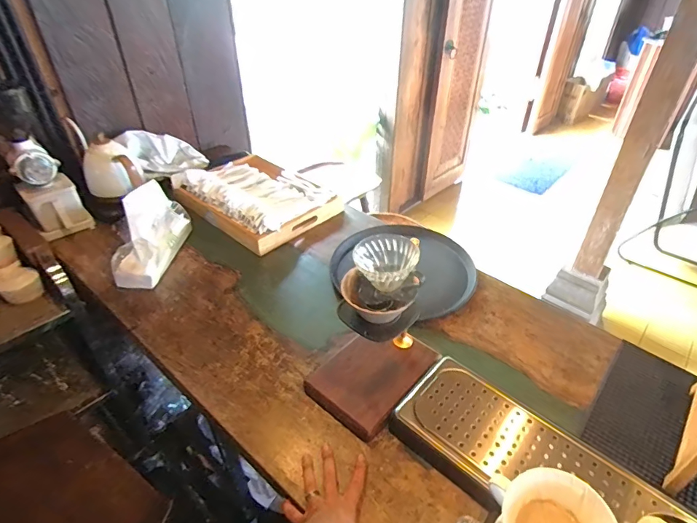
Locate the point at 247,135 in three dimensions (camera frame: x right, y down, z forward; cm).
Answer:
(-40.2, -51.2, 174.4)

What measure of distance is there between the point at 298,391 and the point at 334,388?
7.4cm

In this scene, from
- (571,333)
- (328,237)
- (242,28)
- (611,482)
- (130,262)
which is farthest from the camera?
(242,28)

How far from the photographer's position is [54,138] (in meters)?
1.50

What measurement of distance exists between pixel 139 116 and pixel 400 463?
138.6cm

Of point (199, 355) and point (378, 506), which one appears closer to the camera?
point (378, 506)

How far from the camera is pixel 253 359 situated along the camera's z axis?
854mm

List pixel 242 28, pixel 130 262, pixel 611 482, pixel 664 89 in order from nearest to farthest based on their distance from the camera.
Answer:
pixel 611 482 < pixel 130 262 < pixel 664 89 < pixel 242 28

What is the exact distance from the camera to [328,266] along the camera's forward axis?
3.413 feet

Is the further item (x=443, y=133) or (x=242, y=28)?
(x=443, y=133)

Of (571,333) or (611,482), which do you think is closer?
(611,482)

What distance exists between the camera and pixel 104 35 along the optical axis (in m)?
1.24

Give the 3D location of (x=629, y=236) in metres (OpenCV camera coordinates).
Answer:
(1.698, -0.151, 2.381)

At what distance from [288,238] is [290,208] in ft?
0.28

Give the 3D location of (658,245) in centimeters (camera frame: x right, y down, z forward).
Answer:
(182.4, -9.1, 230.2)

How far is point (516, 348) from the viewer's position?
0.83 metres

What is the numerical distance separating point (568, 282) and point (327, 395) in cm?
150.3

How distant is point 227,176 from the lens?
1.32 m

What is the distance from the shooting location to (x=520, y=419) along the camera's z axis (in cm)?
66.6

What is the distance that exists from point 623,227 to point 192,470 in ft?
8.26

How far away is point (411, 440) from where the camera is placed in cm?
68.3

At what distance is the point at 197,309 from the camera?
98.2 centimetres

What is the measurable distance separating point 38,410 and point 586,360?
4.784ft
